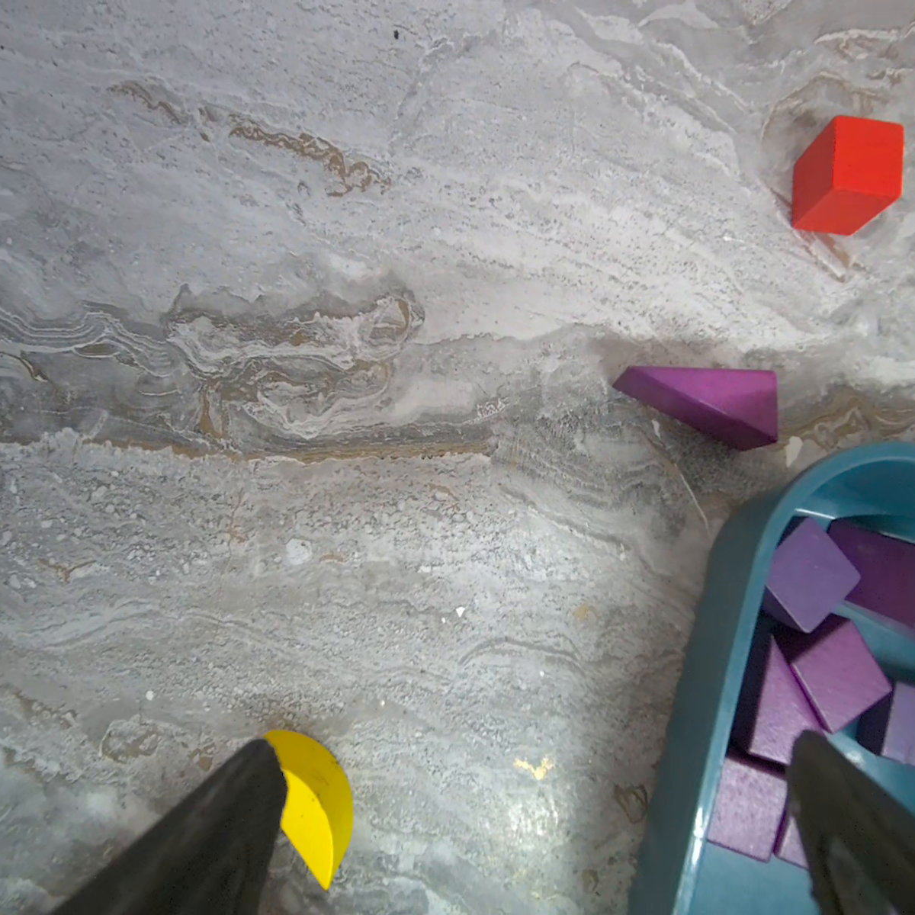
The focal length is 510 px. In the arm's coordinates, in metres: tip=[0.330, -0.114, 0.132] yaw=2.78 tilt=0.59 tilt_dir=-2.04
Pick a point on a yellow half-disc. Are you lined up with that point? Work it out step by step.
Yellow half-disc: at (316, 801)
Spot straight below the gripper: (515, 633)
Error right in the image ≈ -0.071 m
Error up in the image ≈ -0.047 m
Image right, in the arm's axes = (cos(yaw), sin(yaw)) = (cos(2.78), sin(2.78)) = (-0.935, 0.354)
Image up, in the arm's axes = (-sin(yaw), cos(yaw)) = (-0.354, -0.935)
Move = error right × image right + error up × image up = -0.071 × (-0.935, 0.354) + (-0.047) × (-0.354, -0.935) = (0.083, 0.019) m
Target = tip + move = (0.330, -0.114) + (0.083, 0.019) = (0.413, -0.095) m
Distance to move = √(0.083² + 0.019²) = 0.085 m
Lined up (within 0.02 m)? 0.085 ≥ 0.02, so no
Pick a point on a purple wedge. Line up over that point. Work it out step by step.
Purple wedge: at (711, 404)
Spot straight below the gripper: (515, 633)
Error right in the image ≈ 0.072 m
Error up in the image ≈ 0.083 m
Image right, in the arm's axes = (cos(yaw), sin(yaw)) = (cos(2.78), sin(2.78)) = (-0.935, 0.354)
Image up, in the arm's axes = (-sin(yaw), cos(yaw)) = (-0.354, -0.935)
Move = error right × image right + error up × image up = 0.072 × (-0.935, 0.354) + 0.083 × (-0.354, -0.935) = (-0.097, -0.052) m
Target = tip + move = (0.330, -0.114) + (-0.097, -0.052) = (0.233, -0.166) m
Distance to move = √((-0.097)² + (-0.052)²) = 0.110 m
Lined up before moving (within 0.02 m)? 0.110 ≥ 0.02, so no
